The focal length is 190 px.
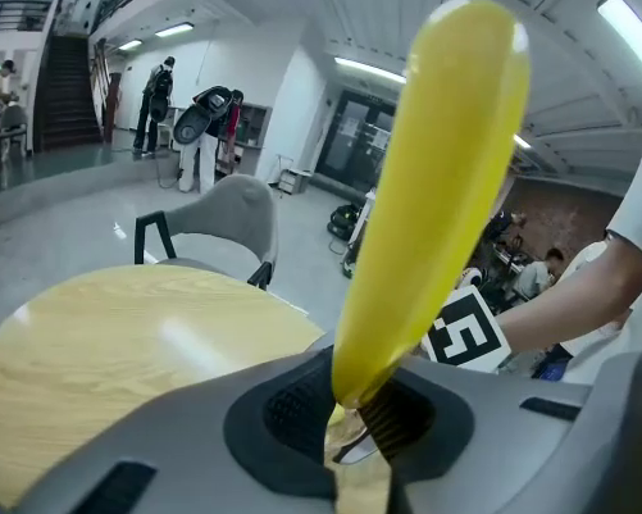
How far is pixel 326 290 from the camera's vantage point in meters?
1.691

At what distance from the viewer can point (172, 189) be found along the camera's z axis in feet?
7.362

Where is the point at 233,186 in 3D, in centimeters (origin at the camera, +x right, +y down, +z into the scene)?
(-34.5, -27.5, 70.9)

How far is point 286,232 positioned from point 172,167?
86.32 inches

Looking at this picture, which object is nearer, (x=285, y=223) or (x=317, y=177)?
(x=285, y=223)

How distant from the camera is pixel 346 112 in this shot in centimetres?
422.2

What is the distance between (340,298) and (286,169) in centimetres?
284.6

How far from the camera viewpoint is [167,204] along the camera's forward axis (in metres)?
1.898

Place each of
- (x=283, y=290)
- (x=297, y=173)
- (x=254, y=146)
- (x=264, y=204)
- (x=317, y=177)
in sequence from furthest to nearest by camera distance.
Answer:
(x=317, y=177)
(x=297, y=173)
(x=254, y=146)
(x=283, y=290)
(x=264, y=204)

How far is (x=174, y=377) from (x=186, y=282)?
162 millimetres

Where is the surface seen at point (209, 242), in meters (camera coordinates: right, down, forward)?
(-1.042, -0.130, 1.690)

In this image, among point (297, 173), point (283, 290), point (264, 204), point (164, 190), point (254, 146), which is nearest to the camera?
point (264, 204)

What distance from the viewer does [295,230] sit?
2.471 m

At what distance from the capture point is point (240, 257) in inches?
66.32

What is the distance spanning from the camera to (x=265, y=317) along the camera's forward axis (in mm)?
301

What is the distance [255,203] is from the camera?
28.36 inches

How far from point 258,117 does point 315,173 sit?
2664 millimetres

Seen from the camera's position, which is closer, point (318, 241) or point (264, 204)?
point (264, 204)

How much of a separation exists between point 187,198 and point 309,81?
9.443ft

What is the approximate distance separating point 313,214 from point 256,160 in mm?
1247

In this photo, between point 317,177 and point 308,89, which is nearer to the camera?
point 308,89

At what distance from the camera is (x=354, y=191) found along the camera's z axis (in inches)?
192.71

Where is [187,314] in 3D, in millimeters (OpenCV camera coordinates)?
(-196, 84, 251)
